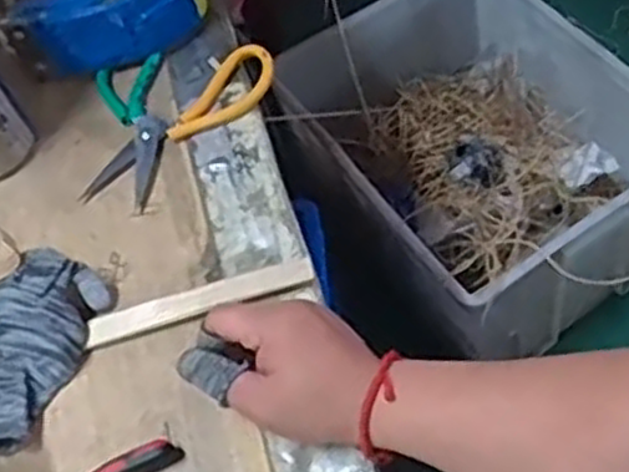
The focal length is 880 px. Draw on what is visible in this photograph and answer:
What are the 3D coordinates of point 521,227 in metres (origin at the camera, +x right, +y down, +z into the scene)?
(0.269, -0.011, 1.119)

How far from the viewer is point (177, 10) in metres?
0.76

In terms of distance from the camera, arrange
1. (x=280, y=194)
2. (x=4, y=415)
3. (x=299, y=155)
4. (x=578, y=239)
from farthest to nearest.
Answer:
1. (x=299, y=155)
2. (x=578, y=239)
3. (x=280, y=194)
4. (x=4, y=415)

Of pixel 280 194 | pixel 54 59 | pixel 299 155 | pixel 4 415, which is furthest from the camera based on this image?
pixel 299 155

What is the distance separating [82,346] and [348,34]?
2.633ft

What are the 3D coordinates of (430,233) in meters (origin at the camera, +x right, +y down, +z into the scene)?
(0.154, -0.003, 1.156)

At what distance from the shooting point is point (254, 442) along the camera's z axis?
0.57m

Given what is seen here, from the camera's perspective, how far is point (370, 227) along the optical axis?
3.939ft

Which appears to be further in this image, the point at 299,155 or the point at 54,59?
the point at 299,155

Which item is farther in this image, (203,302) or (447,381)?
(203,302)

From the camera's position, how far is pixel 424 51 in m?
1.35

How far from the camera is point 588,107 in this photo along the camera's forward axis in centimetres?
126.4

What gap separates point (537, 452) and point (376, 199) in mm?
702

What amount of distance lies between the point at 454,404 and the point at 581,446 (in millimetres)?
79

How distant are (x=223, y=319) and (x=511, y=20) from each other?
901mm

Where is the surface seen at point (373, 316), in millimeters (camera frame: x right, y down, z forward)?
(89, 120, 1307)

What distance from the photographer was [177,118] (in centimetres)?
73.7

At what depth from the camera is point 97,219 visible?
700 mm

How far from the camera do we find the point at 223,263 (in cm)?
65.3

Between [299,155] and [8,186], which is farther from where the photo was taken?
[299,155]

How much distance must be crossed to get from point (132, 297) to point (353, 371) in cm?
19.6

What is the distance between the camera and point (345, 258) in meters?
1.29

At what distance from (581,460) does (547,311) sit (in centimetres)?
78.0
